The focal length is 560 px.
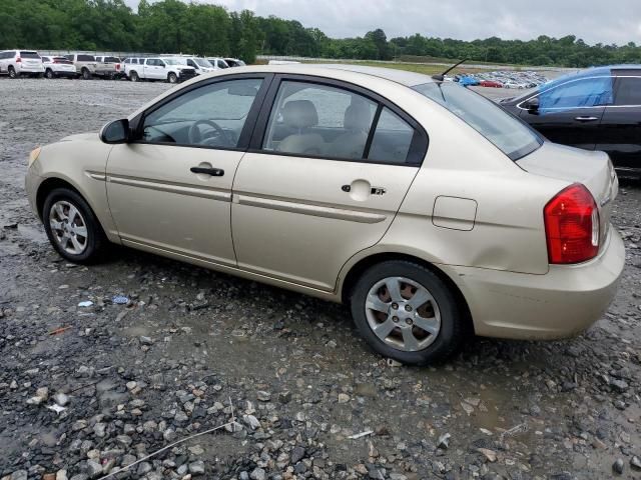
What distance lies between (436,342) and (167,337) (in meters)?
1.69

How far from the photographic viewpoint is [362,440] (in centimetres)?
272

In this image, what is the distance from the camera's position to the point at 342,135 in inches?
132

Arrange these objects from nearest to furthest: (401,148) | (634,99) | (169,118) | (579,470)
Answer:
(579,470), (401,148), (169,118), (634,99)

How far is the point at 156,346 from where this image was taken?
11.4 ft

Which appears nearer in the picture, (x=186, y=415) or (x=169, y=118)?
(x=186, y=415)

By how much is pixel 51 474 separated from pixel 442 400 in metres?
1.94

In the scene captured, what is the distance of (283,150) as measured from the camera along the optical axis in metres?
3.43

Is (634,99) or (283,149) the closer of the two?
(283,149)

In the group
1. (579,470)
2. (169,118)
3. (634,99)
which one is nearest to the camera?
(579,470)

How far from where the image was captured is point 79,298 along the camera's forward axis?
4070mm

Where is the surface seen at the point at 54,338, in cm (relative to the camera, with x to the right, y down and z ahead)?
(-168, 62, 352)

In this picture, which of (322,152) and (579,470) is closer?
(579,470)

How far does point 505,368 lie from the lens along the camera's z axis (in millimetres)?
3340

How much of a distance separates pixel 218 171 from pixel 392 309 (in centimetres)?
140

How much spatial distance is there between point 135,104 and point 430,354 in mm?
18171

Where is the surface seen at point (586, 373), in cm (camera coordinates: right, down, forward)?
(157, 79, 330)

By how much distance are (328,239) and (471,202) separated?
0.86 meters

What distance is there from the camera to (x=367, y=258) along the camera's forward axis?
10.5ft

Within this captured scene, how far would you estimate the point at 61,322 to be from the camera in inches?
146

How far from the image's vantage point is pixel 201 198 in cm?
366

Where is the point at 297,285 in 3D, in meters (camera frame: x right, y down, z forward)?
(-0.14, 0.29, 3.54)

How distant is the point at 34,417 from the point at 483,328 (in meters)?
2.35
